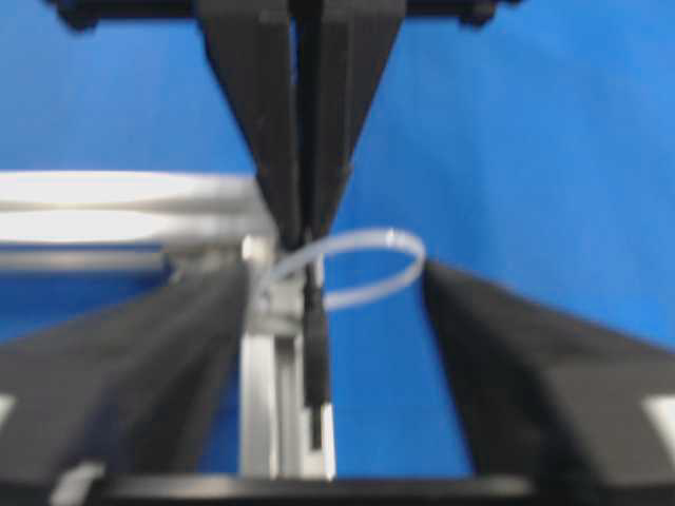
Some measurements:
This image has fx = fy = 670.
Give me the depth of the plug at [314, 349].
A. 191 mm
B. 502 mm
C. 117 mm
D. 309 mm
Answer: A
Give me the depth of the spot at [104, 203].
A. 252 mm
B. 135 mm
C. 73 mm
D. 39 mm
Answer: A
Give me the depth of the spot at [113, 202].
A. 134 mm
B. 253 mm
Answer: B
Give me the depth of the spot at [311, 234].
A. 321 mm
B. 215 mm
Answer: B
